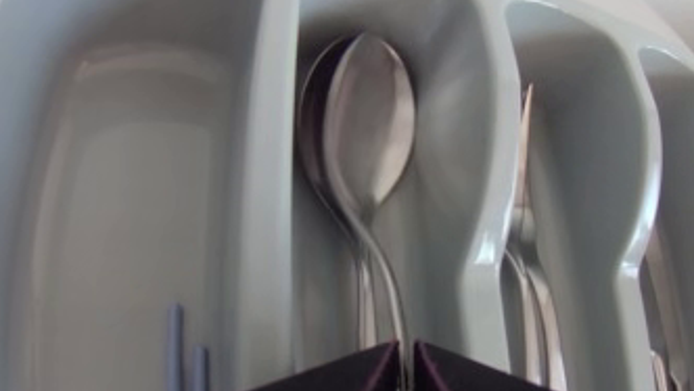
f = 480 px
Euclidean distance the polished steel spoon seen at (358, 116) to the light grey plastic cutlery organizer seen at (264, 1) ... 0.051 m.
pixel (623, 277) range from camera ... 0.149 m.
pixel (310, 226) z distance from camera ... 0.149 m.
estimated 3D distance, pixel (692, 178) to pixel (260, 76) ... 0.190 m.
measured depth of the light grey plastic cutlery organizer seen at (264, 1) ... 0.114 m.
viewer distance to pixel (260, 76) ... 0.105 m.
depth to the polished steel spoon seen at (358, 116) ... 0.151 m.
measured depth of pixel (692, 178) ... 0.175 m.
